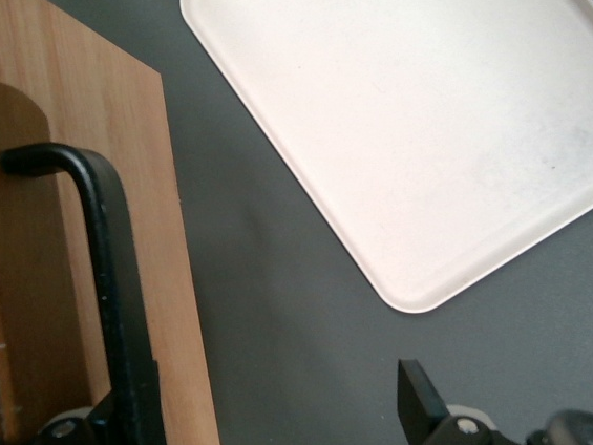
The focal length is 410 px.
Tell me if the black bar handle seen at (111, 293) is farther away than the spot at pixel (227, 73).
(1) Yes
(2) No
(2) No
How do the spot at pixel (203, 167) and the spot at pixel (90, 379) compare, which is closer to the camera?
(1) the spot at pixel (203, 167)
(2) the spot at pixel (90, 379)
(2) the spot at pixel (90, 379)
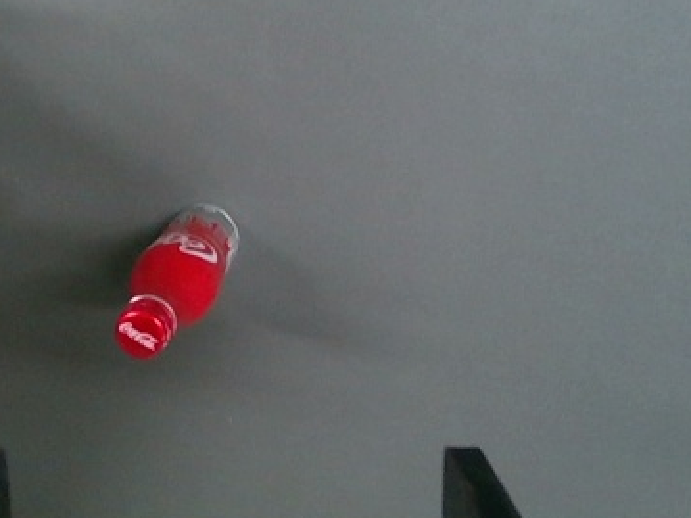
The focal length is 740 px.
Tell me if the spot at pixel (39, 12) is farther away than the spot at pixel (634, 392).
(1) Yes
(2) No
(2) No
